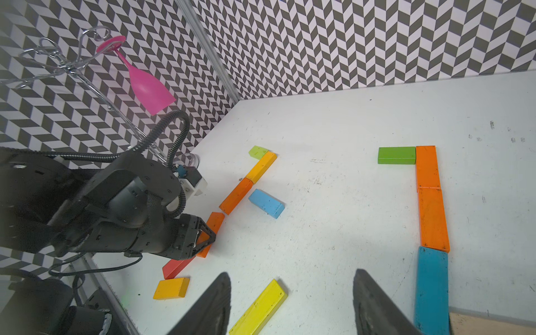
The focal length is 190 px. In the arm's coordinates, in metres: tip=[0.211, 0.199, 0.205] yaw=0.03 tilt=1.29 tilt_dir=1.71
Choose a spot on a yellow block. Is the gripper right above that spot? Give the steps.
Yellow block: pixel (261, 307)
Where the gripper would land: below the picture
Offset right in the picture ≈ -0.100 m
Offset up in the picture ≈ 0.034 m
Picture right, in the arm's axes = (cos(yaw), sin(yaw)) = (cos(0.03), sin(0.03)) = (1.000, 0.030)
Picture up, in the arm's axes = (-sin(yaw), cos(yaw)) = (-0.030, 1.000)
Move = offset right × picture right + offset up × picture up = -0.100 × (1.000, 0.030) + 0.034 × (-0.030, 1.000) = (-0.101, 0.031) m
New position = tip + move = (0.211, 0.199) + (-0.101, 0.031) = (0.110, 0.230) m
Distance to move = √((-0.101)² + 0.031²) = 0.106 m
Lined up (within 0.02 m)? 0.106 ≥ 0.02, so no
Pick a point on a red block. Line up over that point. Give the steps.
Red block: pixel (176, 267)
Where the gripper would land: below the picture
Offset right in the picture ≈ -0.282 m
Offset up in the picture ≈ 0.107 m
Picture right, in the arm's axes = (cos(yaw), sin(yaw)) = (cos(0.03), sin(0.03)) = (1.000, 0.030)
Picture up, in the arm's axes = (-sin(yaw), cos(yaw)) = (-0.030, 1.000)
Move = offset right × picture right + offset up × picture up = -0.282 × (1.000, 0.030) + 0.107 × (-0.030, 1.000) = (-0.285, 0.099) m
New position = tip + move = (0.211, 0.199) + (-0.285, 0.099) = (-0.074, 0.298) m
Distance to move = √((-0.285)² + 0.099²) = 0.302 m
Lined up before the move (within 0.02 m)? 0.302 ≥ 0.02, so no
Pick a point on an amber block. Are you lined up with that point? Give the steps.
Amber block: pixel (261, 167)
Where the gripper would land: below the picture
Offset right in the picture ≈ -0.118 m
Offset up in the picture ≈ 0.307 m
Picture right, in the arm's axes = (cos(yaw), sin(yaw)) = (cos(0.03), sin(0.03)) = (1.000, 0.030)
Picture up, in the arm's axes = (-sin(yaw), cos(yaw)) = (-0.030, 1.000)
Move = offset right × picture right + offset up × picture up = -0.118 × (1.000, 0.030) + 0.307 × (-0.030, 1.000) = (-0.127, 0.303) m
New position = tip + move = (0.211, 0.199) + (-0.127, 0.303) = (0.084, 0.502) m
Distance to move = √((-0.127)² + 0.303²) = 0.329 m
Lined up (within 0.02 m)? 0.329 ≥ 0.02, so no
